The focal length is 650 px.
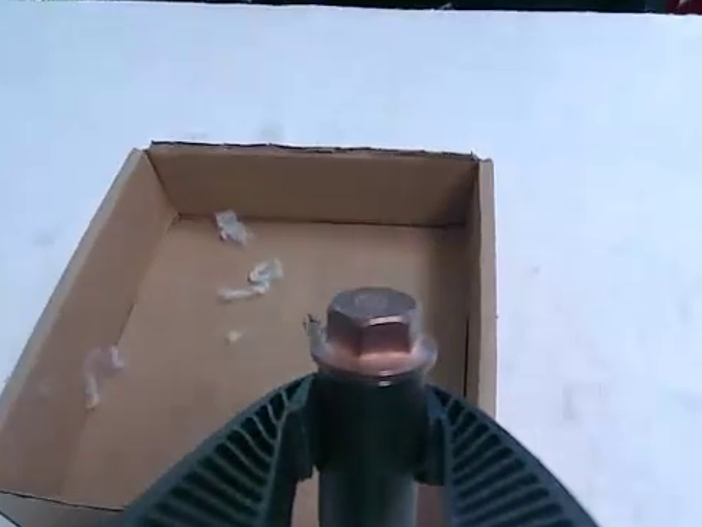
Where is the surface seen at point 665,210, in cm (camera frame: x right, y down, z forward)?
(15.4, -2.6, 31.4)

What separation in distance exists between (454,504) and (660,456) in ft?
0.564

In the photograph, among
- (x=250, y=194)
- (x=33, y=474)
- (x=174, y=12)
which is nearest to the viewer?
(x=33, y=474)

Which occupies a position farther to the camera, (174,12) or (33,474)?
(174,12)

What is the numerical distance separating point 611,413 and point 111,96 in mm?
346

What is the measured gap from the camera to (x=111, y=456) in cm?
25.6

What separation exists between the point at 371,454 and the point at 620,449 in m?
0.153

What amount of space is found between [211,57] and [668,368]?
334 mm

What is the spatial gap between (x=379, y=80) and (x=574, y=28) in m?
0.131

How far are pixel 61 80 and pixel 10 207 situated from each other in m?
0.113

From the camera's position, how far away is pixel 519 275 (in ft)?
0.944

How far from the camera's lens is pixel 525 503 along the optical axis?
0.092 m

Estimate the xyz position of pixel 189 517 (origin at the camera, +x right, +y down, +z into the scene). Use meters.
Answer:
(-0.022, 0.035, 0.090)

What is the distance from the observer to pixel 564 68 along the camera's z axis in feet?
1.290

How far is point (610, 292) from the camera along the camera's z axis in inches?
11.01

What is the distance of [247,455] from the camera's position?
4.19 inches

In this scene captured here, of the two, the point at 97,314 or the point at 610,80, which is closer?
the point at 97,314

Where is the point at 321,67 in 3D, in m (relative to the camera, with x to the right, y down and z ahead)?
(-0.018, -0.124, 0.420)

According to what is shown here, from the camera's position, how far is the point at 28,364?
0.794 feet

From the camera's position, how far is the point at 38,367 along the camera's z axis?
0.797 ft

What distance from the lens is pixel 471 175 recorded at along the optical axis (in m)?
0.297

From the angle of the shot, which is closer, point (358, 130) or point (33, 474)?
point (33, 474)

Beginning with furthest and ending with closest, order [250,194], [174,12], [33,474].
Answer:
[174,12]
[250,194]
[33,474]
